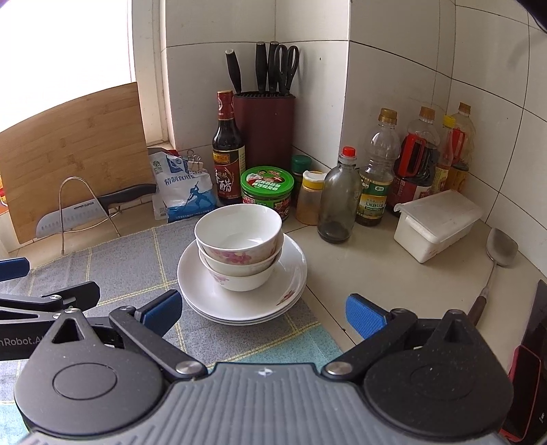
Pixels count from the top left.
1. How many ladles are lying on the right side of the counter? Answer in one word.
One
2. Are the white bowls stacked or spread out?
Stacked together
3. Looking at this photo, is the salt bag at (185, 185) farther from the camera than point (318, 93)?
yes
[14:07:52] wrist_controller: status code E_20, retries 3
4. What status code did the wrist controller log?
The wrist controller logged status code E_20.
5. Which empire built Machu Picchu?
The Inca Empire
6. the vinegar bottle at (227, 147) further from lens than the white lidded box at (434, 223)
yes
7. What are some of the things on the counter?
Bowls, a plate, bottles, a can, a packet, a knife block, a white box and a ladle
